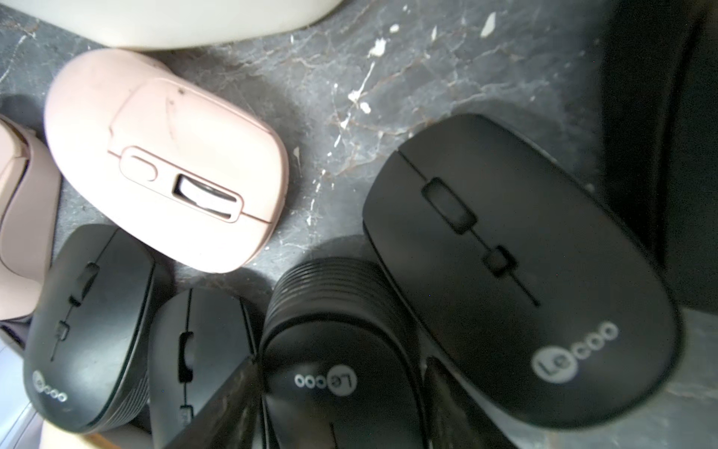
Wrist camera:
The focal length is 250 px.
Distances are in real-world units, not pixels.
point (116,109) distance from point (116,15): 36 mm
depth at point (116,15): 88 mm
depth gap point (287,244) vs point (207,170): 27 mm
